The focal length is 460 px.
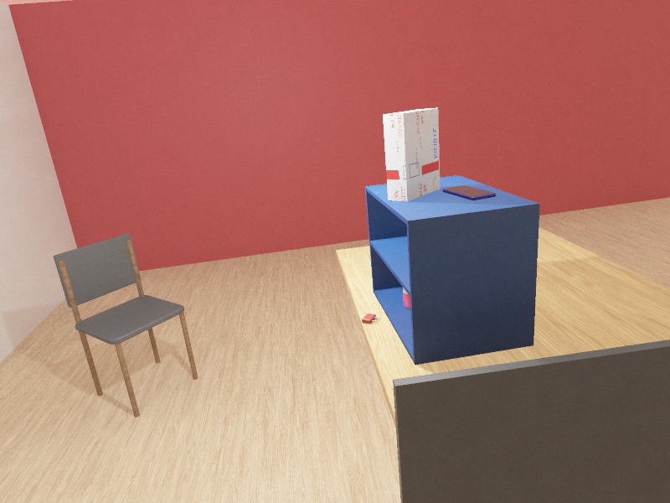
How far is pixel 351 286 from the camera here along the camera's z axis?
155.0 cm

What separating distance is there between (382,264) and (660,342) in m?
0.763

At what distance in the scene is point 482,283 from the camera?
1.027 meters

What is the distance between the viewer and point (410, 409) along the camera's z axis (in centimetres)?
80.9

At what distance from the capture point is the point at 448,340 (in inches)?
41.68

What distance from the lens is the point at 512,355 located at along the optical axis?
1063mm

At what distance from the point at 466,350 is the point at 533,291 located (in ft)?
0.666

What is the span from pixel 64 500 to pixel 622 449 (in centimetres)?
207.4

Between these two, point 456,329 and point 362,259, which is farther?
point 362,259

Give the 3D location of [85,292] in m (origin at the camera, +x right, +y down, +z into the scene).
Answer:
(-1.360, 0.222, 2.513)

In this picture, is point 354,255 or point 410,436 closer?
point 410,436

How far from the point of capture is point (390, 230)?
4.649 ft

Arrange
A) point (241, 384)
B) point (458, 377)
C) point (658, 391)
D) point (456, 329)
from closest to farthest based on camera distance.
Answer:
point (458, 377) → point (658, 391) → point (456, 329) → point (241, 384)

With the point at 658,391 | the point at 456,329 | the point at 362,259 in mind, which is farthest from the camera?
the point at 362,259

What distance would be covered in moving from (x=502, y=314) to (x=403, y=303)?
35.5 cm

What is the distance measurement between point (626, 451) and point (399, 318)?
0.575 m

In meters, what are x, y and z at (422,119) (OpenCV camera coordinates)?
(0.214, -0.322, 1.124)

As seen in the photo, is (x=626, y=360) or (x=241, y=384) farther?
(x=241, y=384)

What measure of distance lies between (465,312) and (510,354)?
0.506ft

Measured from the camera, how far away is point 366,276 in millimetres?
1624

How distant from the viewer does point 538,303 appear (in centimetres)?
129.8

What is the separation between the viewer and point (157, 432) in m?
2.279

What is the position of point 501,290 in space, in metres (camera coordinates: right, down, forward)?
(0.375, 0.088, 1.039)
